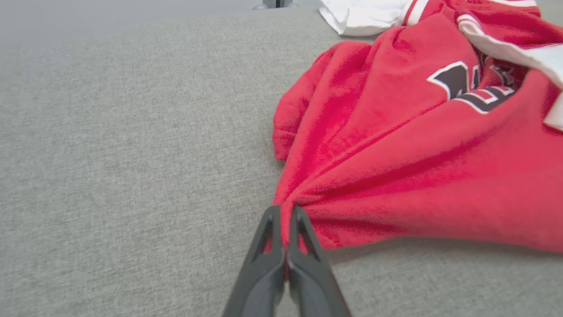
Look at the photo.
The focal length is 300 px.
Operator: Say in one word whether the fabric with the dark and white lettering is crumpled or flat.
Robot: Crumpled
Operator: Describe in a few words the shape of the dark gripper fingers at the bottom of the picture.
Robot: Long, narrow and tapered
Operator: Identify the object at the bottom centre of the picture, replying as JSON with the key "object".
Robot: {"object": "gripper"}
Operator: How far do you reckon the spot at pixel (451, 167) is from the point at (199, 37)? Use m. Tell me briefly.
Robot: Close to 0.245 metres.
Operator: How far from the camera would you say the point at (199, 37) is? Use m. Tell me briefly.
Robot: The point at (199, 37) sits about 0.291 metres away.
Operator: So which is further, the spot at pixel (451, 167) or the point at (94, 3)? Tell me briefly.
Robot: The point at (94, 3) is more distant.
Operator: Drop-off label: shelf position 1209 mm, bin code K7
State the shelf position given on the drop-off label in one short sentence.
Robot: The shelf position is 1209 mm.
